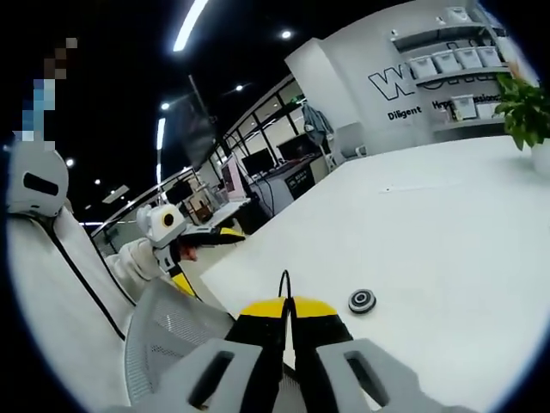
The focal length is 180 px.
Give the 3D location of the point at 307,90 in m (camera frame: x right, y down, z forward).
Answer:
(0.356, -1.880, 2.375)

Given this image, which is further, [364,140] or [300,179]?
[300,179]

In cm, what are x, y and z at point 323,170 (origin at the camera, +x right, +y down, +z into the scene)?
(59.6, -61.6, 267.7)

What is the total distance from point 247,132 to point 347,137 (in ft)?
10.29

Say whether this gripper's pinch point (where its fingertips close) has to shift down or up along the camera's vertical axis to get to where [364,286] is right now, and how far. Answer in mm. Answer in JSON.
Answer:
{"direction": "down", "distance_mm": 70}

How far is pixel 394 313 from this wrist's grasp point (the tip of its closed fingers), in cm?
19.5

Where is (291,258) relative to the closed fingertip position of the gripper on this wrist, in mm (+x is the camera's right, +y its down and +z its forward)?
(16, 63, 345)

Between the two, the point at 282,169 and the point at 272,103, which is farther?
the point at 272,103

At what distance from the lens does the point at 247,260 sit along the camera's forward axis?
567mm

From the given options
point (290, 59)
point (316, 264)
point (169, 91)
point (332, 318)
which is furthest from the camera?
point (290, 59)

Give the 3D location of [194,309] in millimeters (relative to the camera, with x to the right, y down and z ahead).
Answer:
(-188, 205, 307)

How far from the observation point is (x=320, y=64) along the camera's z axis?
2.00m

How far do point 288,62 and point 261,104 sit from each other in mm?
1601

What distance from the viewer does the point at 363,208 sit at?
53.2 cm

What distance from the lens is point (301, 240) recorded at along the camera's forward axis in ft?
1.75

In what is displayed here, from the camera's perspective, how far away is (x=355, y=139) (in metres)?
2.26

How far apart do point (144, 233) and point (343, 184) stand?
0.80m

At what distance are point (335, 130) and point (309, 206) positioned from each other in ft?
7.09

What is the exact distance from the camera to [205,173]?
5026 mm

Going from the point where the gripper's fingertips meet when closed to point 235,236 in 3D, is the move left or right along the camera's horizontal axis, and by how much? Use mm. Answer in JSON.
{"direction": "left", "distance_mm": 98}

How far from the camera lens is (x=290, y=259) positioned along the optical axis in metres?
0.47

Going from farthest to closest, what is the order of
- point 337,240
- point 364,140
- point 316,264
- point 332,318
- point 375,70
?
1. point 375,70
2. point 364,140
3. point 337,240
4. point 316,264
5. point 332,318

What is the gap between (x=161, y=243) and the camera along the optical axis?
269 millimetres

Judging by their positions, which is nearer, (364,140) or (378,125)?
(364,140)

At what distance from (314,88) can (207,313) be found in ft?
9.63

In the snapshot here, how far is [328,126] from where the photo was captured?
245.7cm

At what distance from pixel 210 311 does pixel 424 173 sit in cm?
80.5
